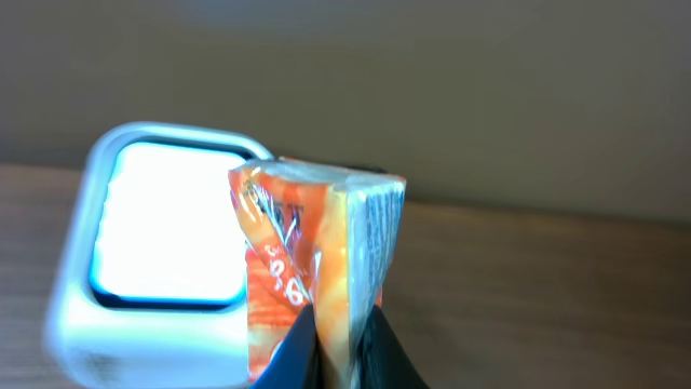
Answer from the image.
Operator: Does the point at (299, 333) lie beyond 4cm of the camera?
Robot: Yes
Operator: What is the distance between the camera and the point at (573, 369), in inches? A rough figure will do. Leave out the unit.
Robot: 10
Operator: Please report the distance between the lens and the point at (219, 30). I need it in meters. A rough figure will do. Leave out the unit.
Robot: 0.19
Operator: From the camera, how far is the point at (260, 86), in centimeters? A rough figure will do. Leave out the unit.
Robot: 22
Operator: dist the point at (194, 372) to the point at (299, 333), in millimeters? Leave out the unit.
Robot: 118
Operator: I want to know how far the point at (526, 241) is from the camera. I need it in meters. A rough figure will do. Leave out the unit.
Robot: 0.32
